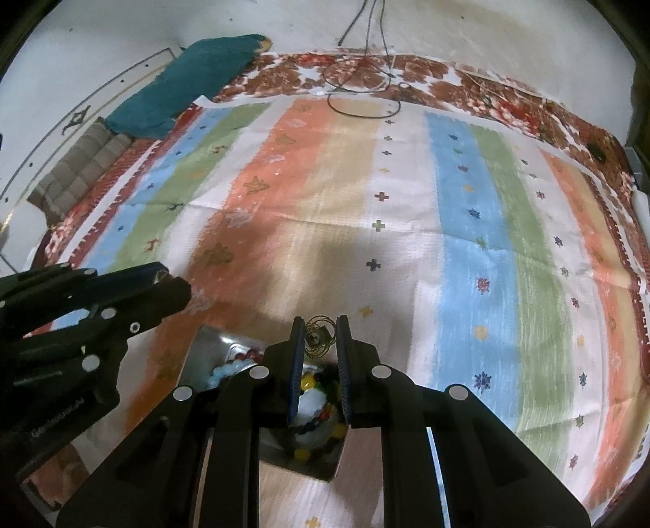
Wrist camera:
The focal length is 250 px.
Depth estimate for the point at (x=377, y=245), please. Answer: 0.295 meters
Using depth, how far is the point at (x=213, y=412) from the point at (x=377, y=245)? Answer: 0.262 meters
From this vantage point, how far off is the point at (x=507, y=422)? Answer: 0.169 meters
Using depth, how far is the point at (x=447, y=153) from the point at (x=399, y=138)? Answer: 0.094 meters
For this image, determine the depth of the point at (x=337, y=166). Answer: 0.377 meters
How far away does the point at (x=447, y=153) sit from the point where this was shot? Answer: 0.388 meters
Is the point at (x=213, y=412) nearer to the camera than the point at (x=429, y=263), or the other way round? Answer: the point at (x=213, y=412)
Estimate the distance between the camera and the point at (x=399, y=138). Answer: 0.414 meters
